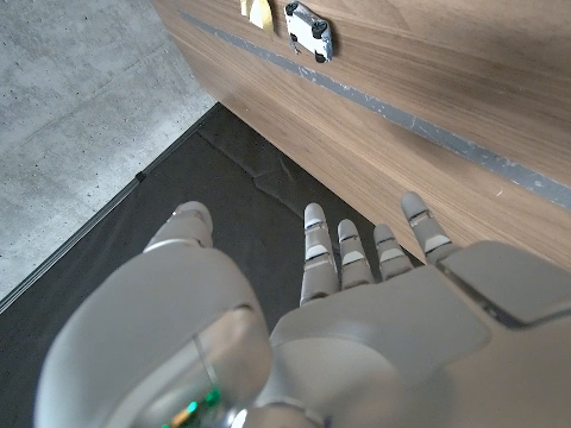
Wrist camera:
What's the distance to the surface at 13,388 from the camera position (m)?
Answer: Maybe 0.632 m.
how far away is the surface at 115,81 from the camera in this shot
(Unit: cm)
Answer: Roughly 81.9 cm.
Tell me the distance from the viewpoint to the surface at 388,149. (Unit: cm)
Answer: Around 31.3 cm.
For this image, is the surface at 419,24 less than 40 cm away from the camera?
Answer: Yes
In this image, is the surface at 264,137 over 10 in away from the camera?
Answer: Yes
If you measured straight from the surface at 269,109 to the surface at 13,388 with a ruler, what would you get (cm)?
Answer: Approximately 76.4 cm.
